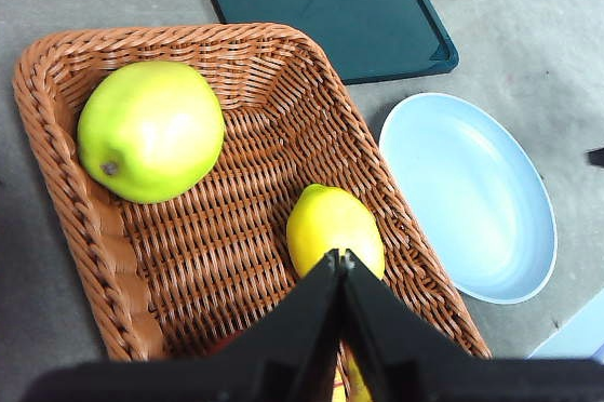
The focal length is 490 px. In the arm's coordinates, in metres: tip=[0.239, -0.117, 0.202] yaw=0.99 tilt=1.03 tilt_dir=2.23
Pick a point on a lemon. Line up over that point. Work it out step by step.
Lemon: at (331, 225)
Spot straight below the gripper: (175, 400)
Offset right in the image ≈ 0.062 m
Offset up in the image ≈ 0.090 m
Image right, in the arm's axes = (cos(yaw), sin(yaw)) = (cos(0.99), sin(0.99)) = (0.549, 0.836)
Image up, in the arm's axes = (-sin(yaw), cos(yaw)) = (-0.836, 0.549)
Move = offset right * image right + offset up * image up = 0.062 * (0.549, 0.836) + 0.090 * (-0.836, 0.549) = (-0.041, 0.101) m
Goal = tip + move = (0.239, -0.117) + (-0.041, 0.101) = (0.198, -0.016) m
Length of the move = sqrt((-0.041)^2 + 0.101^2) = 0.109 m
Lined up already (within 0.02 m)? 0.109 >= 0.02, so no
